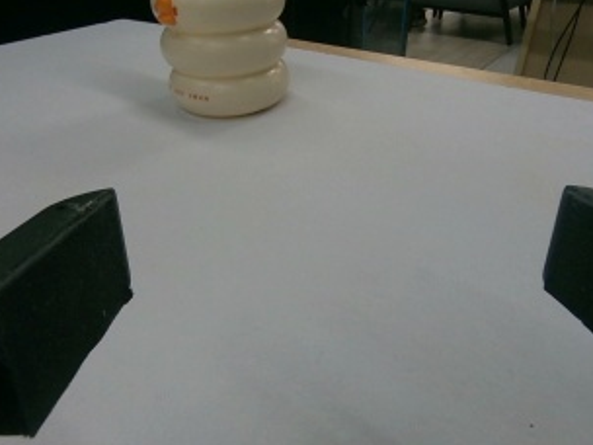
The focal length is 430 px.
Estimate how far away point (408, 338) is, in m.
0.166
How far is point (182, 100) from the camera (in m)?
0.345
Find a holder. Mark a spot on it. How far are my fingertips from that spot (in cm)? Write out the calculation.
Where the fingertips would meet: at (339, 235), depth ≈ 11.2 cm
Holder: at (225, 45), depth ≈ 31.1 cm
Ahead = object depth − fingertip depth = 31.1 − 11.2 = 19.9 cm
Right of the fingertips ≈ -6.8 cm
Down from the fingertips ≈ -12.8 cm
Straight-line distance = √(ahead² + right² + down²) = √(19.9² + (-6.8)² + (-12.8)²) = 24.6 cm
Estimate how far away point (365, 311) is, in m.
0.179
